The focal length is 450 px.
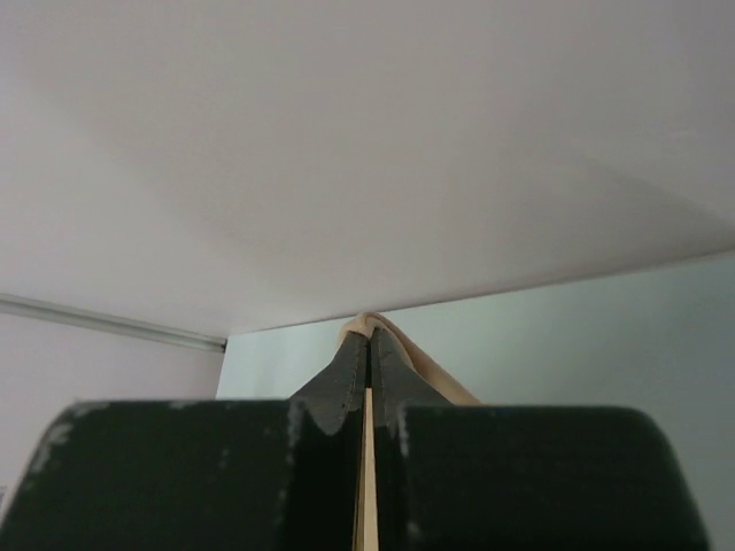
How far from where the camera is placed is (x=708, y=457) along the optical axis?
0.829 ft

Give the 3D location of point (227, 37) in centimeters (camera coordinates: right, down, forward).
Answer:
(-6.1, -10.2, 18.8)

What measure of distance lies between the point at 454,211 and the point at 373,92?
127mm

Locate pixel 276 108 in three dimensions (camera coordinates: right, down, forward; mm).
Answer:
(-50, -88, 230)

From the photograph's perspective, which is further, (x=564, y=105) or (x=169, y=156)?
(x=169, y=156)

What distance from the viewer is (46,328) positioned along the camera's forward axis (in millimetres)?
841

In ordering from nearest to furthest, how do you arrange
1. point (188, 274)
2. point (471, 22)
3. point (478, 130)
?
point (471, 22) → point (478, 130) → point (188, 274)

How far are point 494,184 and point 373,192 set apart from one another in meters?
0.079

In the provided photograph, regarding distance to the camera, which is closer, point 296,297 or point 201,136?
point 201,136

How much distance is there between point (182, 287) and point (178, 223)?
0.202 m

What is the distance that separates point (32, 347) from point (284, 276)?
64.3 cm

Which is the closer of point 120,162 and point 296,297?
point 120,162

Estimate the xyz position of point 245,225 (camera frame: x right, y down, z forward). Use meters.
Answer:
(-0.108, -0.045, 0.379)

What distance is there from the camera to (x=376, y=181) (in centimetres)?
29.4

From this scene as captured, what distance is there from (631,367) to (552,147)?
16.1cm

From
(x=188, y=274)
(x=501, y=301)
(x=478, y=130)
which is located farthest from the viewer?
(x=188, y=274)

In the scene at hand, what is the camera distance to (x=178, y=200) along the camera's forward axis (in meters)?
0.344

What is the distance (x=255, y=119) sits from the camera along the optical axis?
0.792 feet

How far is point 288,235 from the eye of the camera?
392 millimetres

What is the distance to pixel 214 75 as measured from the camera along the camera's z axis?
0.692 feet

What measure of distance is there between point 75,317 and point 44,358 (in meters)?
0.093

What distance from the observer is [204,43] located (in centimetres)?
19.3

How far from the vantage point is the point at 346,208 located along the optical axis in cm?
33.2
